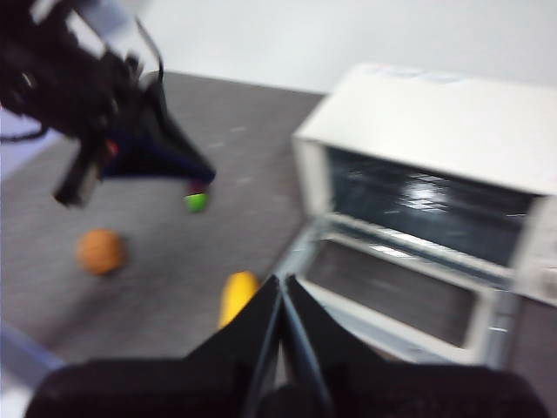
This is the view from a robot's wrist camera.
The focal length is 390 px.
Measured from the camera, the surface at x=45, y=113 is 30.3 centimetres away.
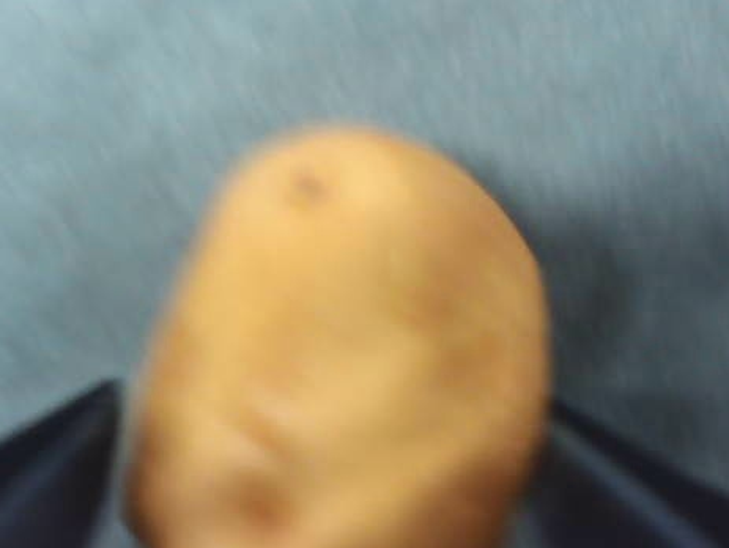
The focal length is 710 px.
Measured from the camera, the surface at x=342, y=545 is 8.8 centimetres away.
